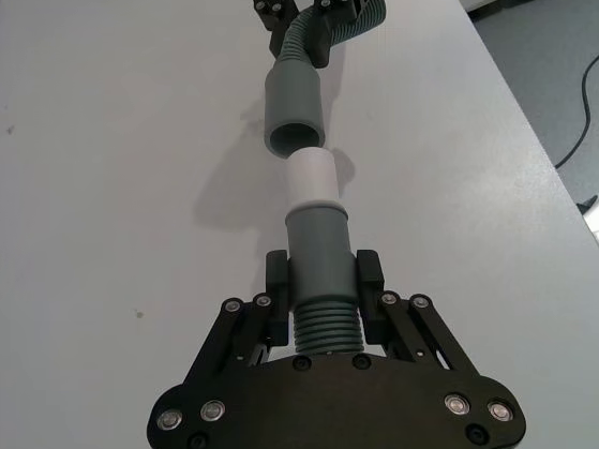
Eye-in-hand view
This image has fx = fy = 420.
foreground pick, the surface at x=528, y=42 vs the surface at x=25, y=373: surface at x=25, y=373
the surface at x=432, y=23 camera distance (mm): 360
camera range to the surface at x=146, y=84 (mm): 402
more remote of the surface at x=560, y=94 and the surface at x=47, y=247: surface at x=560, y=94
